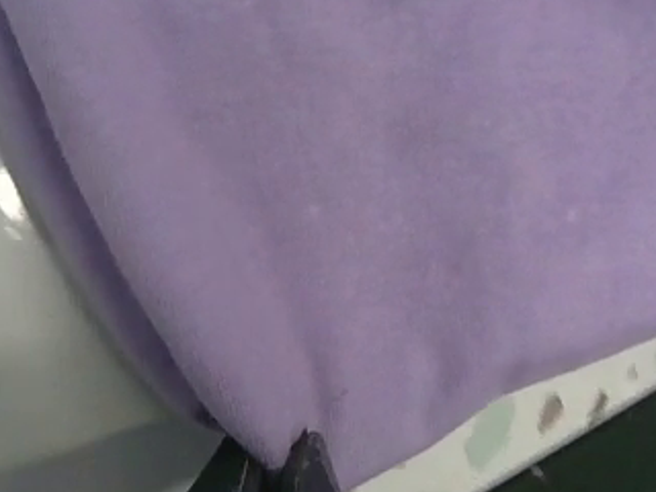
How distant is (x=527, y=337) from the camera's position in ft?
0.585

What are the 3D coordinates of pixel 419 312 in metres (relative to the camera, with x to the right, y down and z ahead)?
(0.019, 0.014, 0.165)

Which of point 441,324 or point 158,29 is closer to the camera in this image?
point 158,29

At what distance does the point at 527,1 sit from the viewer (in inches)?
6.54

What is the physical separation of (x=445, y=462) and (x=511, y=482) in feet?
0.088

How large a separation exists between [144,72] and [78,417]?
61 mm

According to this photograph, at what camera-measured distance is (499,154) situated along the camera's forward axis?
0.170 m

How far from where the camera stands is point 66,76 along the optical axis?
0.395ft

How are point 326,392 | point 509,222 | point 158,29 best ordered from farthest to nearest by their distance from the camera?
point 509,222 → point 326,392 → point 158,29

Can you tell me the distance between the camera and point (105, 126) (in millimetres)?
124

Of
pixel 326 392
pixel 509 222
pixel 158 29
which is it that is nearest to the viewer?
pixel 158 29

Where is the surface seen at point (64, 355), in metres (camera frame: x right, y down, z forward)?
(-0.045, 0.019, 0.135)

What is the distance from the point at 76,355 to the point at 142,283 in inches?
0.77

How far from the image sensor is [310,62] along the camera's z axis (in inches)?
5.69

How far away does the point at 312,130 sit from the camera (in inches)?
5.81

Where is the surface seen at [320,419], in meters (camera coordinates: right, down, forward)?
(-0.001, 0.033, 0.150)

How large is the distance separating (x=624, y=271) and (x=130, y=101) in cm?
12.2

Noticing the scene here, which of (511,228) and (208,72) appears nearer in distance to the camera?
(208,72)

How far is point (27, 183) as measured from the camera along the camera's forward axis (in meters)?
0.125

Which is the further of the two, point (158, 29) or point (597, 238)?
point (597, 238)

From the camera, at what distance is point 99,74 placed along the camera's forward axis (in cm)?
12.4
